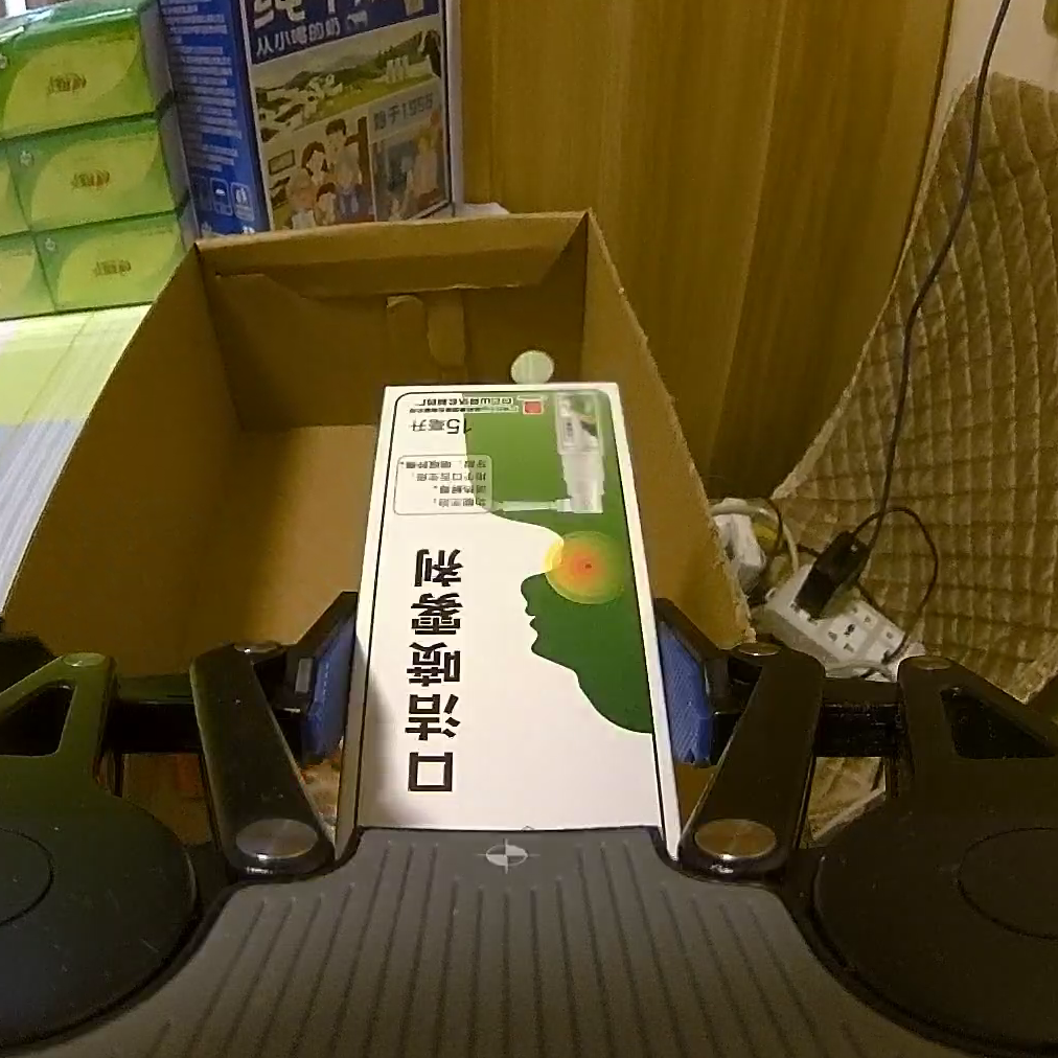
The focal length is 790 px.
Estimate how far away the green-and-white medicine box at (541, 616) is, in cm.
13.1
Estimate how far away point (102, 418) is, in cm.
27.6
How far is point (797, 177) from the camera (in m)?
0.736
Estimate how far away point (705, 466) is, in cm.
96.9
